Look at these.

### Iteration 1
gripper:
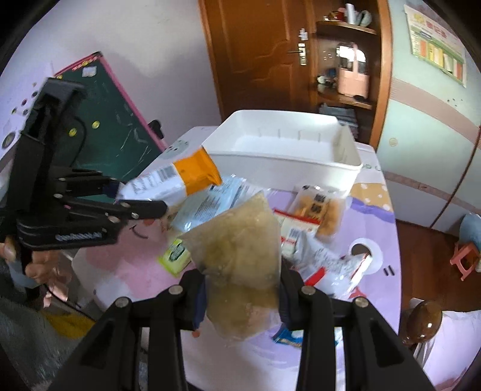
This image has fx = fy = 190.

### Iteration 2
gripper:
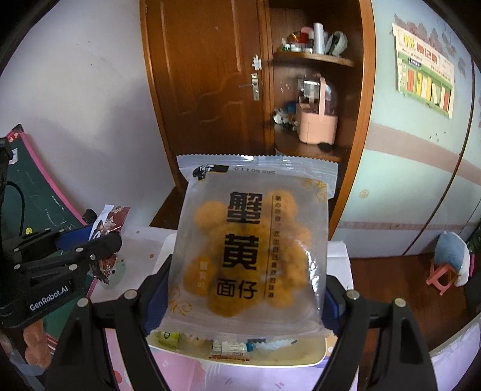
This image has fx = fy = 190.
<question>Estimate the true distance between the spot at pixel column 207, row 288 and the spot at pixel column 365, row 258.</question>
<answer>137.4 cm</answer>
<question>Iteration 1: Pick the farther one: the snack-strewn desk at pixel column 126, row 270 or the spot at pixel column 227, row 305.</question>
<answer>the snack-strewn desk at pixel column 126, row 270</answer>
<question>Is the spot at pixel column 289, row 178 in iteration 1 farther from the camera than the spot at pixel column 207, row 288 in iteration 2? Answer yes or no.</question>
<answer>yes</answer>
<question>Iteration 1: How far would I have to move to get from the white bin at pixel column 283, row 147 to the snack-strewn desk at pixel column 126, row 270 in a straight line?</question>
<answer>47.2 cm</answer>
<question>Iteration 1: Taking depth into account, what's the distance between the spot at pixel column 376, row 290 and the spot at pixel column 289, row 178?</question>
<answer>24.6 cm</answer>
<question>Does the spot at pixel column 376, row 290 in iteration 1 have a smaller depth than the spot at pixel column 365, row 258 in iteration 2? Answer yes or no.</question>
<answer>yes</answer>
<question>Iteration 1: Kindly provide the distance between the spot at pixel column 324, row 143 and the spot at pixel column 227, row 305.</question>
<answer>50.6 cm</answer>
